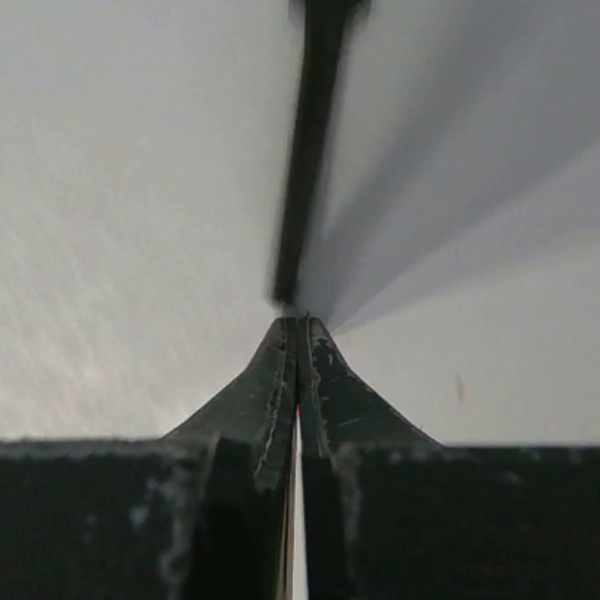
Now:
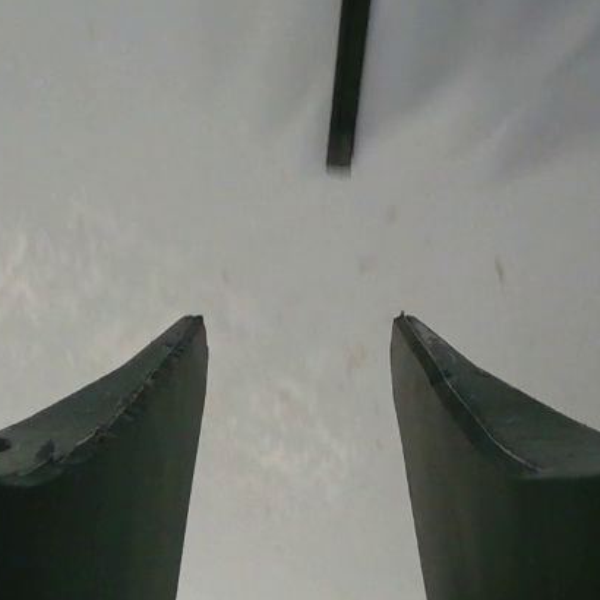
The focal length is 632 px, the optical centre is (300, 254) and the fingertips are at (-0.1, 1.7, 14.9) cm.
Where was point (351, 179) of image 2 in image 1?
[296, 306]
